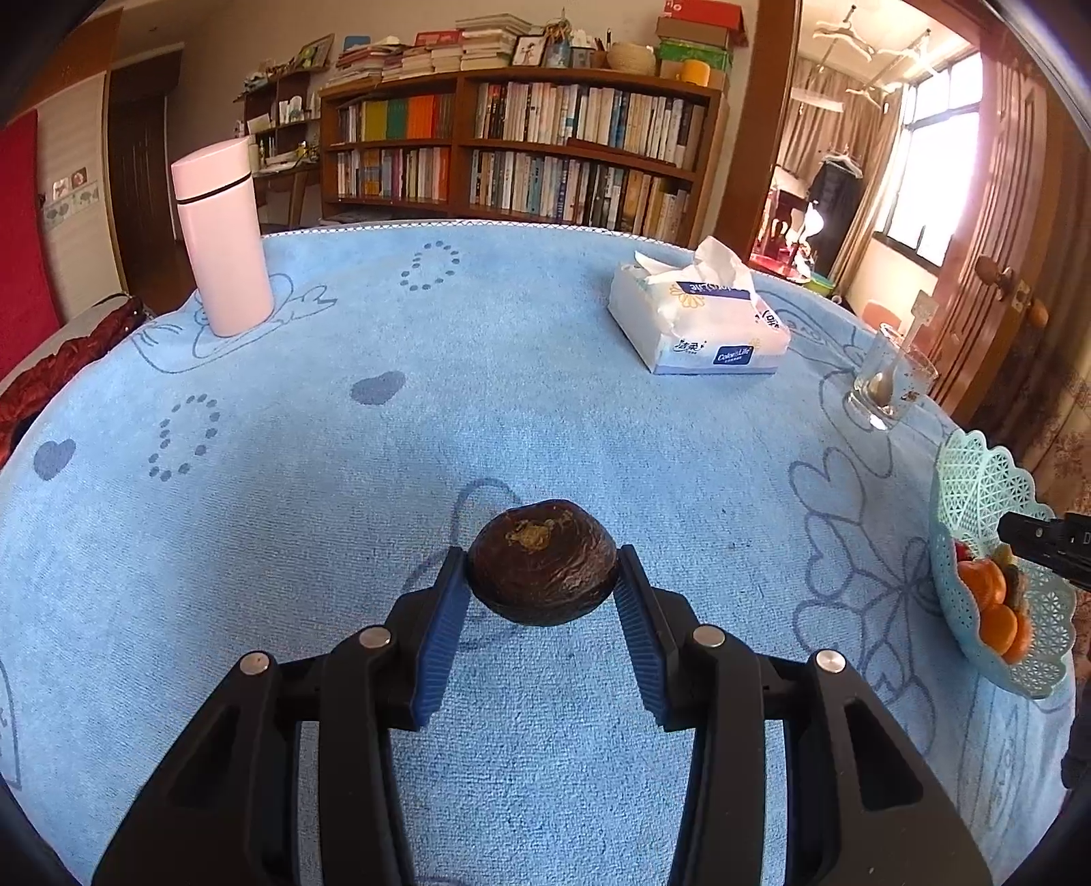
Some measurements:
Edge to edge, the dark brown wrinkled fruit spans 1.6 in.
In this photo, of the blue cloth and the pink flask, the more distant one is the pink flask.
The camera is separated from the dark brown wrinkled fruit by 4.3 in.
